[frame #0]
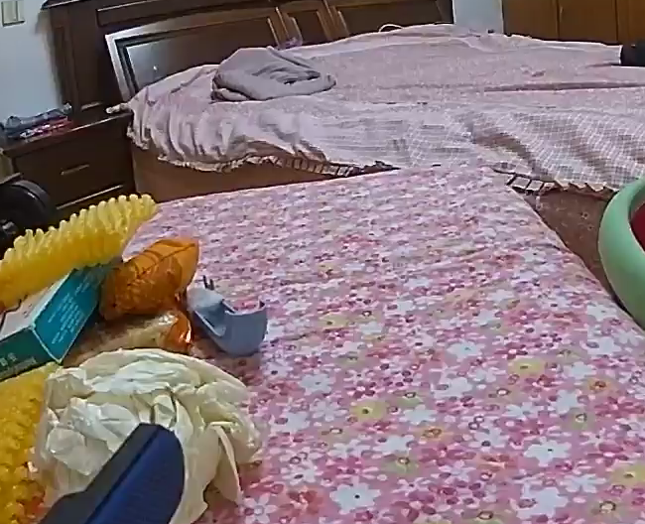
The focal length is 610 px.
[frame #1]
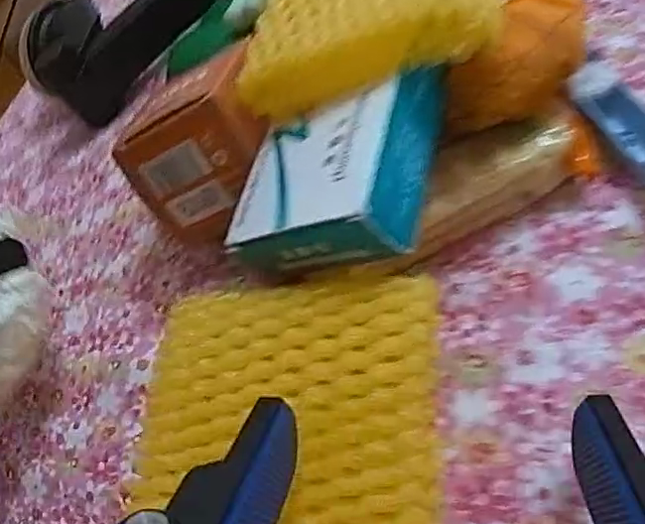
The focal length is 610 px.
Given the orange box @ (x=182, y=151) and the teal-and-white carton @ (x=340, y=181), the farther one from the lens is the orange box.
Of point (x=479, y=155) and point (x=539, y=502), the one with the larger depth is point (x=479, y=155).
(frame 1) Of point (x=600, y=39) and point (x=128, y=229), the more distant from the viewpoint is point (x=128, y=229).
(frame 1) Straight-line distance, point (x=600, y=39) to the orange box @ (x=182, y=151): 0.5 ft.
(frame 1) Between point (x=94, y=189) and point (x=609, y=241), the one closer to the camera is point (x=609, y=241).
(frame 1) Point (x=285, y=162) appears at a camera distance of 0.5 ft.
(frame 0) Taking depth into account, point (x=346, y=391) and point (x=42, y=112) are 7.2 ft apart.
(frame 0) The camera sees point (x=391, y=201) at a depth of 1.4 ft.
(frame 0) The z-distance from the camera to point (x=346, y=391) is 0.8 ft.
